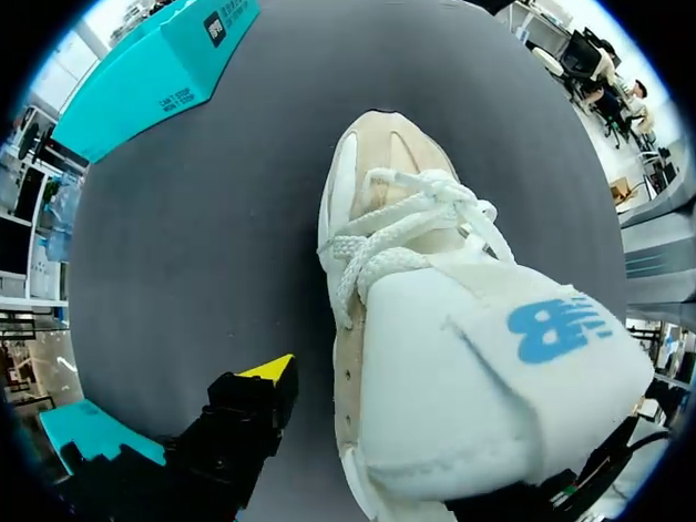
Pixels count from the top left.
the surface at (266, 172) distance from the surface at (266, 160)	1.4 cm
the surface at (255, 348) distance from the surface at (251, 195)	12.9 cm
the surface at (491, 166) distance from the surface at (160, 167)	36.8 cm
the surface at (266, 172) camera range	19.0 cm
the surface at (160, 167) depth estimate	19.4 cm
